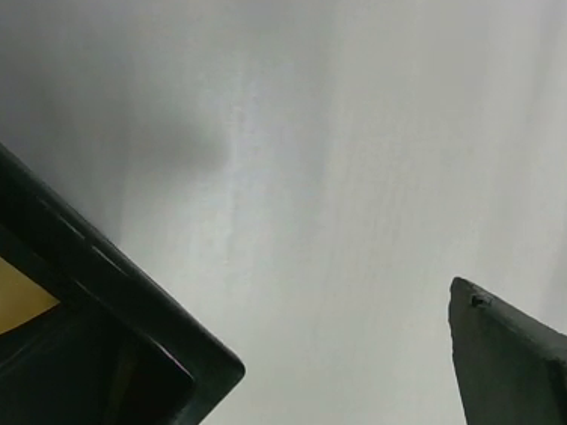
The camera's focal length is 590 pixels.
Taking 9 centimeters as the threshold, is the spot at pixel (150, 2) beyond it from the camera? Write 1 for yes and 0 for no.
1
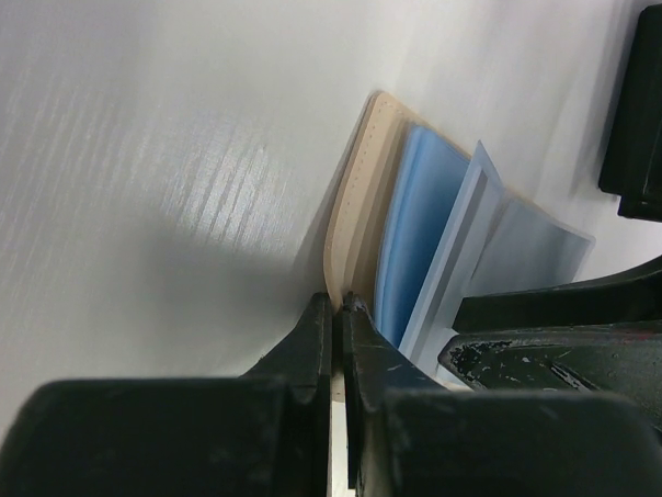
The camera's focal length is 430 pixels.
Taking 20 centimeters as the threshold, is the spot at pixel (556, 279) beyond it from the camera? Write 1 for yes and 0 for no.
1
